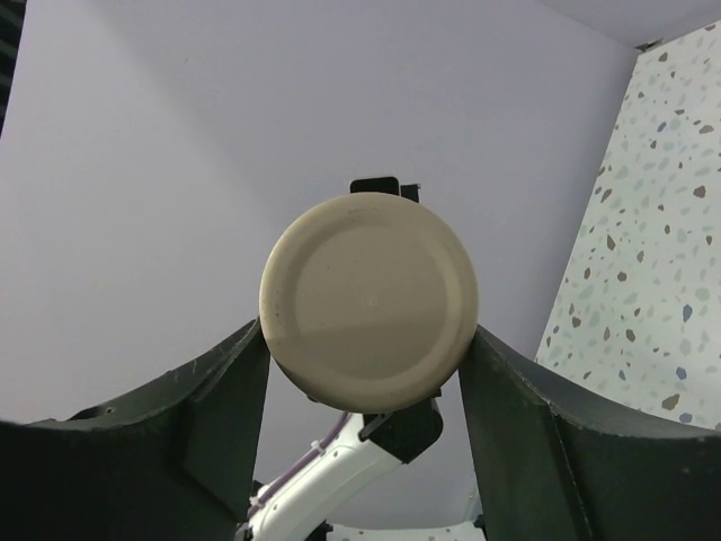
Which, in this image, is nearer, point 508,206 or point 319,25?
point 319,25

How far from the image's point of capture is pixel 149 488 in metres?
0.069

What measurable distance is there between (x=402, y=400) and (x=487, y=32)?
0.770m

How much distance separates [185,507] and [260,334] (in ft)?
0.186

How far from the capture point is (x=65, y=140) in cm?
63.6

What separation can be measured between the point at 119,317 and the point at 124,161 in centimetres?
23.7

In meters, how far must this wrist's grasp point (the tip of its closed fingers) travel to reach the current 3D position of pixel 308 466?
0.357

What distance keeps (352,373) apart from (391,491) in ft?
2.700

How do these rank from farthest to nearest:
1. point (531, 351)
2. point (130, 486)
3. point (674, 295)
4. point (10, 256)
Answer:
point (531, 351)
point (10, 256)
point (674, 295)
point (130, 486)

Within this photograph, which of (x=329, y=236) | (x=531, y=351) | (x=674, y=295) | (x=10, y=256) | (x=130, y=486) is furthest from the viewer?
(x=531, y=351)

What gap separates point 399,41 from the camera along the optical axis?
0.701 meters

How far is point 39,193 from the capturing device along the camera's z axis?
63.9cm

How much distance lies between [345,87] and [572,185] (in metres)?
0.437

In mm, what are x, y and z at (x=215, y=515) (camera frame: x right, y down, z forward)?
(-33, 52, 96)

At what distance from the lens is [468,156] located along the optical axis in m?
0.751

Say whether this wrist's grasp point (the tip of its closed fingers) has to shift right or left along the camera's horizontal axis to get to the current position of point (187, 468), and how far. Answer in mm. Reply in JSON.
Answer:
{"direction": "left", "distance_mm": 32}

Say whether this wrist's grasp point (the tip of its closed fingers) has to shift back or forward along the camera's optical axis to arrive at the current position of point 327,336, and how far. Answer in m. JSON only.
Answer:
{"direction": "back", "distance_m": 0.032}

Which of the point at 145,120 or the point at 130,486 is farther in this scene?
the point at 145,120

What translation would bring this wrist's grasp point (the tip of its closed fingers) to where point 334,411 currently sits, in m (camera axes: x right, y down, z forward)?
(-0.059, 0.211, 0.604)

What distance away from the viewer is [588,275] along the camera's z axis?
0.717 m

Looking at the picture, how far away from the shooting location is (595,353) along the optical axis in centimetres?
65.8

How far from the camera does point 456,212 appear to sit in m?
0.763

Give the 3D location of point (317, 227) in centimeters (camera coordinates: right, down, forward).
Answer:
(-1.4, -1.3, 11.9)

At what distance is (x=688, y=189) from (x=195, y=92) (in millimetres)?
705

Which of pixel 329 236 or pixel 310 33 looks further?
pixel 310 33

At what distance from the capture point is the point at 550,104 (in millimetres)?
764

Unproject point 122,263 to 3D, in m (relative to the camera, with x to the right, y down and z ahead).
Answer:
(-0.378, -0.022, 0.673)
